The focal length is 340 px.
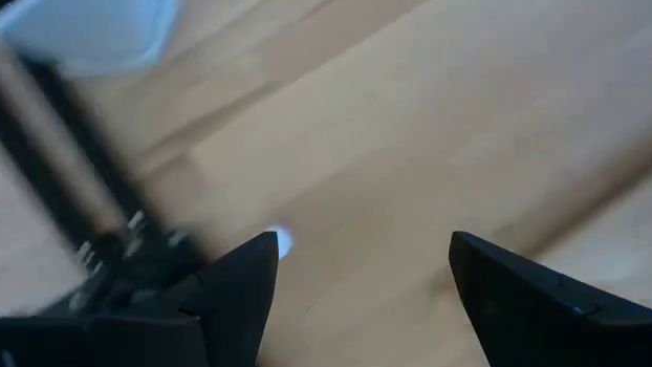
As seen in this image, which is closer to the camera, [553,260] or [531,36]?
[553,260]

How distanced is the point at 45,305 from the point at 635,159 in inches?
24.05

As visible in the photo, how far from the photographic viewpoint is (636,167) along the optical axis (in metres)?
0.348

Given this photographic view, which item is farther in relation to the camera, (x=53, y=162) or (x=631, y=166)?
(x=631, y=166)

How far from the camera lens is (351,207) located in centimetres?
33.8

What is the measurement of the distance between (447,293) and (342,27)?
28.7 centimetres

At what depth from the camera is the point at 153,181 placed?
328 mm

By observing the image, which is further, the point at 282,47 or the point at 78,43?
the point at 282,47

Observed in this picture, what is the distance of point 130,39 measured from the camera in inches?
11.09

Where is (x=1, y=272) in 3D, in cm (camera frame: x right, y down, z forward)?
(-30.6, 8.4, 32.2)

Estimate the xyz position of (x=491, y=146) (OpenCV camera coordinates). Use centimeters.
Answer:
(16.8, -3.8, 34.1)

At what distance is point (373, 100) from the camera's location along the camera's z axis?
335mm

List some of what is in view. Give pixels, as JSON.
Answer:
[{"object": "small pale bottle", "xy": [281, 241]}]

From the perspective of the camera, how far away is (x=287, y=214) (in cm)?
33.5

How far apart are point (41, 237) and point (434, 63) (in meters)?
0.414

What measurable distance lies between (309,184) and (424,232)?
12.6cm

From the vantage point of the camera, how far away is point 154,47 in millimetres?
306

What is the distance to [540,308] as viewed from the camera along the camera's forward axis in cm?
6.3
